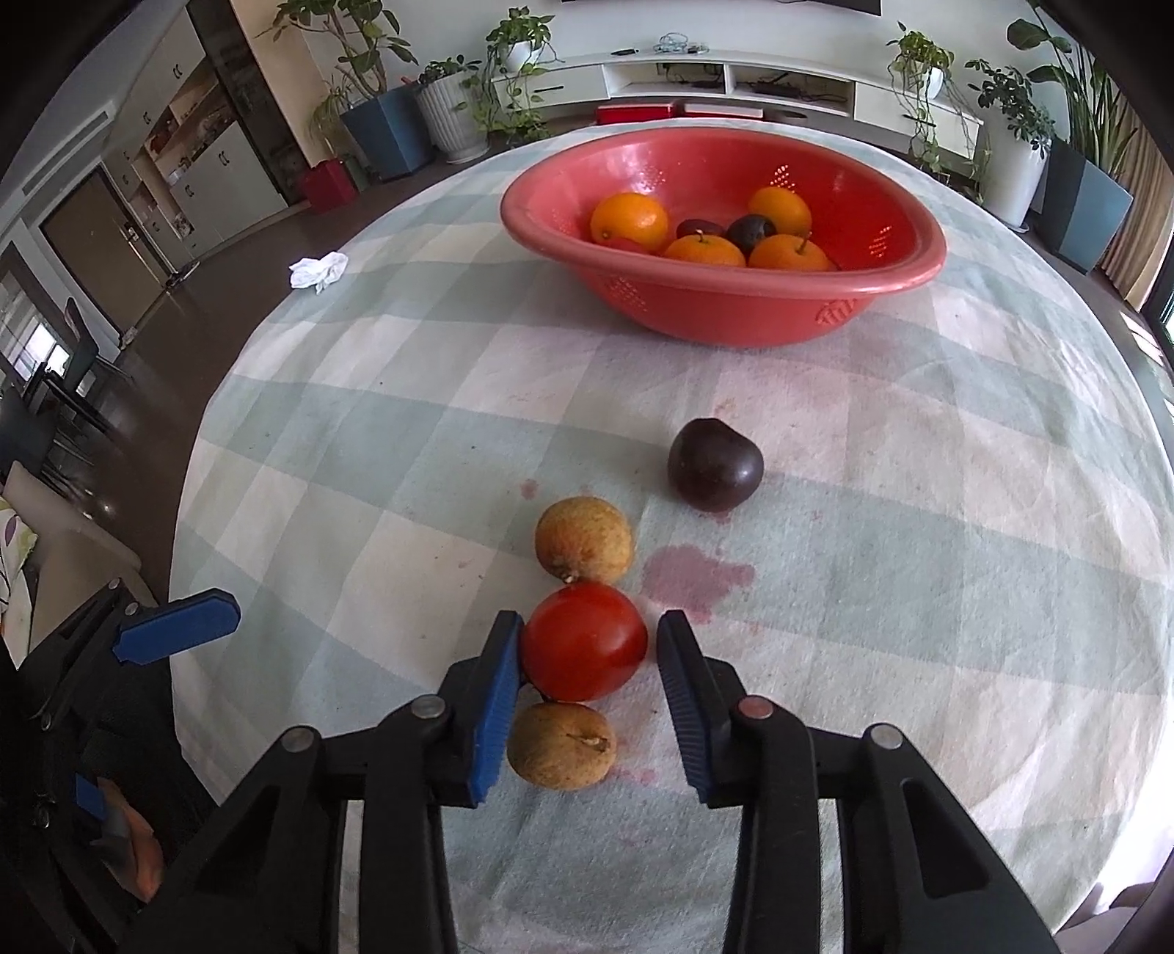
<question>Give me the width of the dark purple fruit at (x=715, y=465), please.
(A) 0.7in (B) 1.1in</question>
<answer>B</answer>
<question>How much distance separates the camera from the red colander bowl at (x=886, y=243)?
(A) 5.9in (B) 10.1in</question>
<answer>A</answer>
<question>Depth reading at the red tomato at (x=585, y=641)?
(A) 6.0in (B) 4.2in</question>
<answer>B</answer>
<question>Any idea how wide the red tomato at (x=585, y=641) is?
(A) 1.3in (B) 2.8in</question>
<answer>A</answer>
